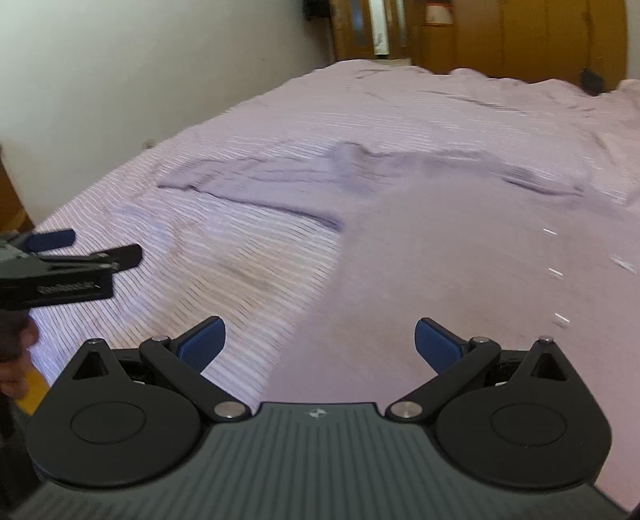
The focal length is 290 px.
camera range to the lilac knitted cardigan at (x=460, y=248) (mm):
297
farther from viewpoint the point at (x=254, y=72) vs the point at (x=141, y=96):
point at (x=254, y=72)
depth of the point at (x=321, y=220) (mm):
365
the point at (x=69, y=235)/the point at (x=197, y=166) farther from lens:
point at (x=197, y=166)
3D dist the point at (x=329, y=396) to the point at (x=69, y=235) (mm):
279
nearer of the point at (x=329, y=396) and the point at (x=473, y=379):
point at (x=473, y=379)
